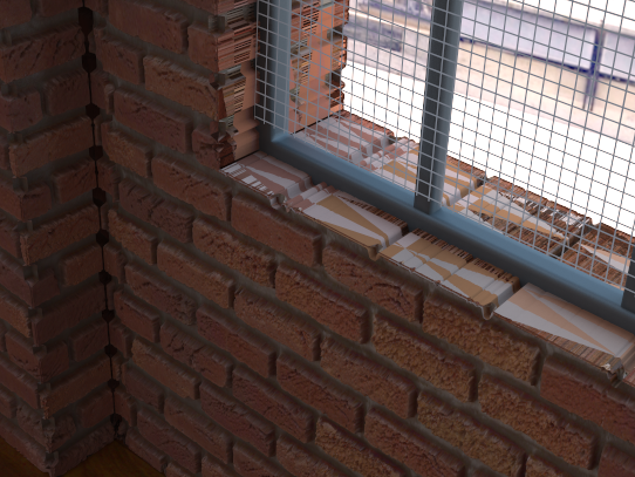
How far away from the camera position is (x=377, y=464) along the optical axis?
4.89 feet

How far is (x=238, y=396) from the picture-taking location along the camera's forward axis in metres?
1.66

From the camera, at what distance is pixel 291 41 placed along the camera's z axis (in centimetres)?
146

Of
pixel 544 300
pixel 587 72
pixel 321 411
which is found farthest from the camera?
pixel 587 72

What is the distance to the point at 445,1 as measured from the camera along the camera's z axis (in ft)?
3.84

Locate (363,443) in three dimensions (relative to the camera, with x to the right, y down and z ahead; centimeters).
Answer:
(7, 29, 150)

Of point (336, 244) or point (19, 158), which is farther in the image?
point (19, 158)

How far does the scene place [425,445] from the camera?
1399 mm

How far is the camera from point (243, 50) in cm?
139

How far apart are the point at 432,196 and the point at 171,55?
42 centimetres

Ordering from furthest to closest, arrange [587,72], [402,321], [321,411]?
[587,72] → [321,411] → [402,321]

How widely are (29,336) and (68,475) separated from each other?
308 millimetres

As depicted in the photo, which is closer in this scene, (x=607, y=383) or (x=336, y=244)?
(x=607, y=383)

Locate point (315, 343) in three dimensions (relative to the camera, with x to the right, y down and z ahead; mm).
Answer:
(-1, 146, 1473)

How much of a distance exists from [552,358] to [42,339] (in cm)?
91

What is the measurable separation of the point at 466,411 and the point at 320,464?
1.12ft

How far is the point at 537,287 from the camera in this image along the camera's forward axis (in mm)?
1246

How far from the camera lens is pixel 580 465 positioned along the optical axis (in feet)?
3.97

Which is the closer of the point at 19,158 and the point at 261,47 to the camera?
the point at 261,47

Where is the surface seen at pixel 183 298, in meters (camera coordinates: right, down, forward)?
(-0.21, 0.09, 1.67)

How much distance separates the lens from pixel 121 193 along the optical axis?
65.1 inches

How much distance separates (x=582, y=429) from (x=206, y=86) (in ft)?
2.16

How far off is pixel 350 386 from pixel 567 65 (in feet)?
12.3
